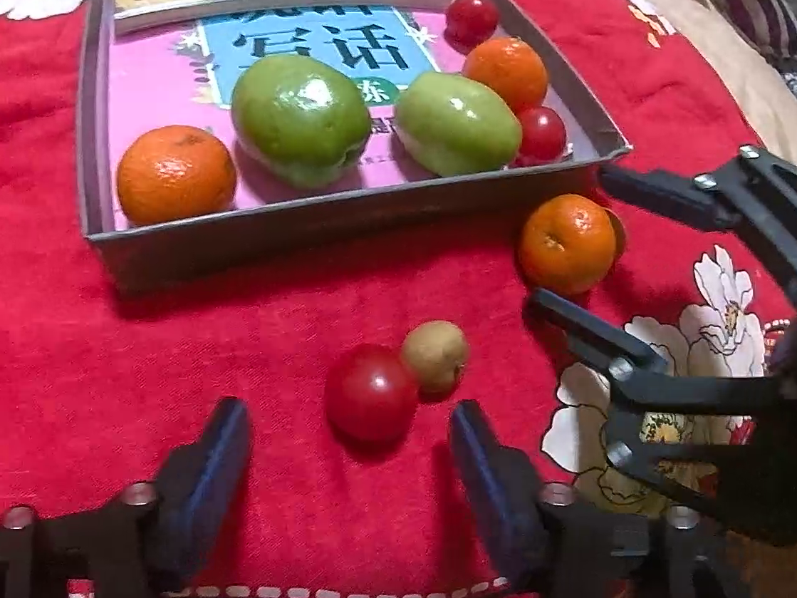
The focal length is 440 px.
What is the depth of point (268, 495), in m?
0.118
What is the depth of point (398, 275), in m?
0.154
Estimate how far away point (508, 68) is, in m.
0.170
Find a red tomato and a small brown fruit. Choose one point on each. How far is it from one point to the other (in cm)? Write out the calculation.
Red tomato: pixel (372, 393), depth ≈ 12.2 cm
Small brown fruit: pixel (435, 351), depth ≈ 13.5 cm
Difference in the image plane ≈ 2.3 cm
Depth difference = 13.5 - 12.2 = 1.3 cm
Total distance = √(difference in the image plane² + depth difference²) = √(2.3² + 1.3²) = 2.6 cm
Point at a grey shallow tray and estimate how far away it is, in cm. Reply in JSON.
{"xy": [158, 254], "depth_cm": 11.8}
